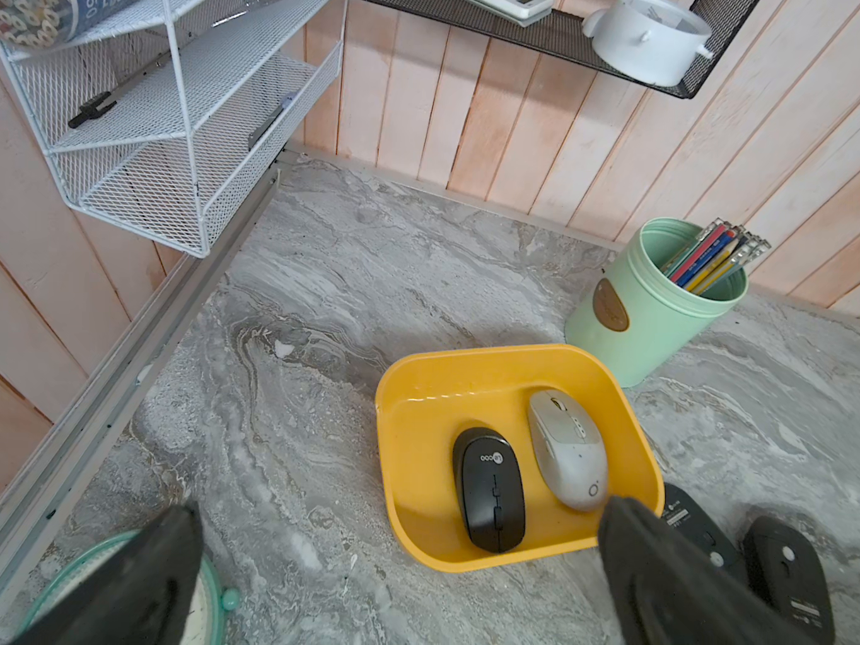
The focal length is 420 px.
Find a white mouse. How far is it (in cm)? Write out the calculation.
Position in the image: (569, 449)
Edges: (536, 459), (601, 440)
Apparent size = √((601 - 536)² + (459 - 440)²) = 68 px
True size ≈ 6.1 cm
Distance = focal length · true size / apparent size = 420 · 6.1 / 68 = 37.7 cm
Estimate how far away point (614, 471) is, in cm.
38.8
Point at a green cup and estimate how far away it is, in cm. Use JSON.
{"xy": [636, 318], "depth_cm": 40.7}
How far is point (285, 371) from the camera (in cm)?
43.0
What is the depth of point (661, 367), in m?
0.499
